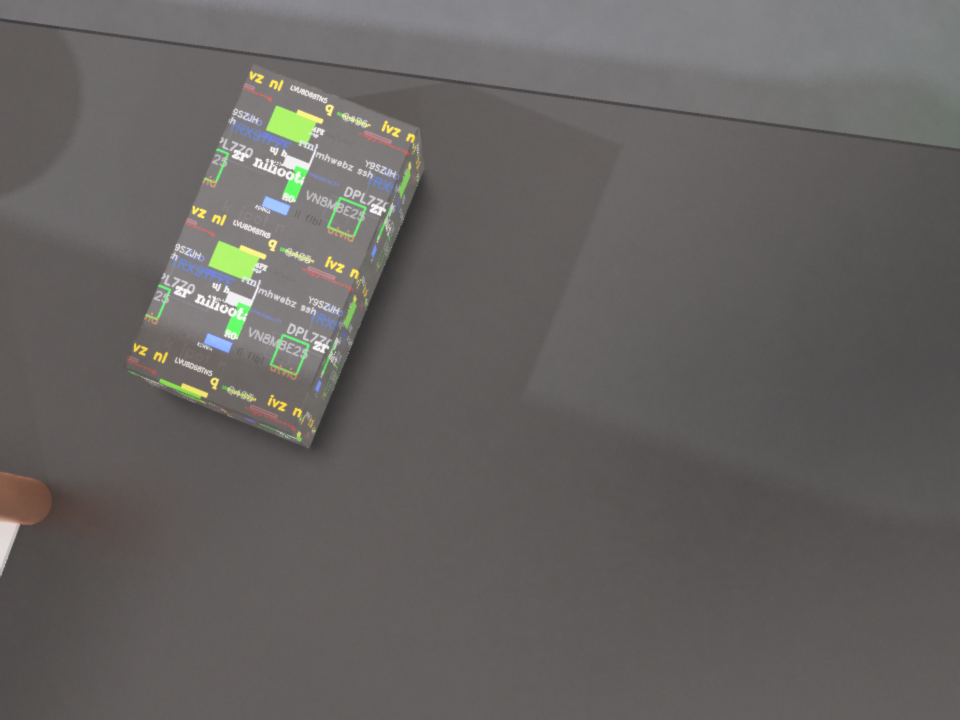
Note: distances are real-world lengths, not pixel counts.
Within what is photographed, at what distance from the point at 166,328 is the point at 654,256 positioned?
0.688 ft

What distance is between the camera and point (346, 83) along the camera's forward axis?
744 millimetres

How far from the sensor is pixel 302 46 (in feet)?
4.542

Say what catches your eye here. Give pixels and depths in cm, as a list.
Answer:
- box (279, 256): 66.5 cm

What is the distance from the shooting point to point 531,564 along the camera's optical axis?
0.719 meters

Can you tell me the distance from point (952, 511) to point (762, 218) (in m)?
0.146

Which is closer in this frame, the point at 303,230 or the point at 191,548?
the point at 303,230

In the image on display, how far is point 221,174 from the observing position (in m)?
0.668

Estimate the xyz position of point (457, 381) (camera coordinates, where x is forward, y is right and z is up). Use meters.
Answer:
(0.728, -0.009, -0.009)

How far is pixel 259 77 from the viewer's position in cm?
67.3

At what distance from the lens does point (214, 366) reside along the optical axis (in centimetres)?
65.9

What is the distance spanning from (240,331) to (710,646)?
0.233 metres

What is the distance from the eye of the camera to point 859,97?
1381 mm

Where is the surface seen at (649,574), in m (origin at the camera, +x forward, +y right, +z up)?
(0.719, 0.070, -0.089)

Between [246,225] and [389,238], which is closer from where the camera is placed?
[246,225]

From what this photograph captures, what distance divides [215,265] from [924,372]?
0.299 metres

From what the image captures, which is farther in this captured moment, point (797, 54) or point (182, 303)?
point (797, 54)

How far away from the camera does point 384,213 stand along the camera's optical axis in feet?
2.191
